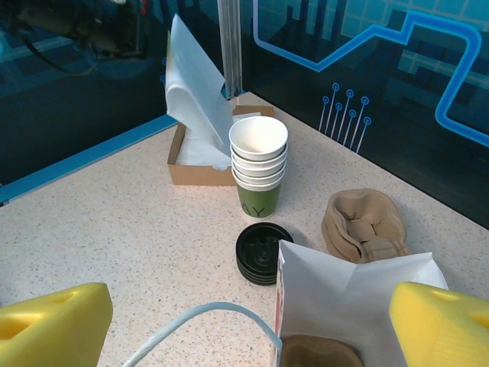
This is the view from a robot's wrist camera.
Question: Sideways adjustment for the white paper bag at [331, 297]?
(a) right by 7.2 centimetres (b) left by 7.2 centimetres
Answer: a

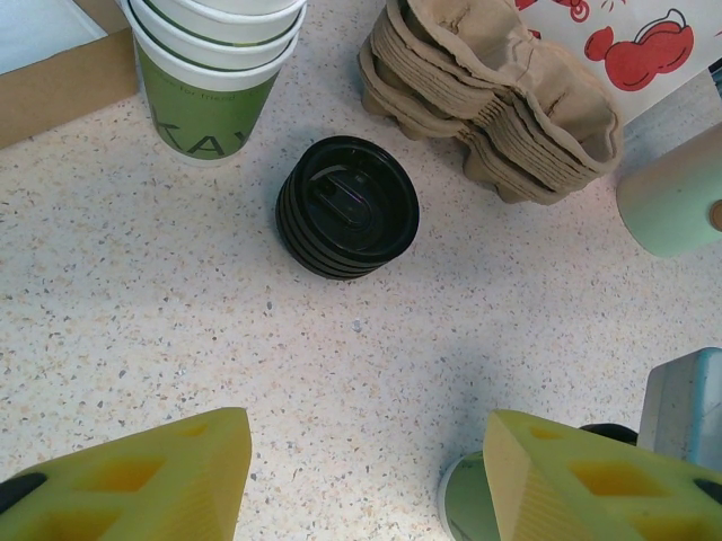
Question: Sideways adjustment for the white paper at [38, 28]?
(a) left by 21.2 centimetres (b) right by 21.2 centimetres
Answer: a

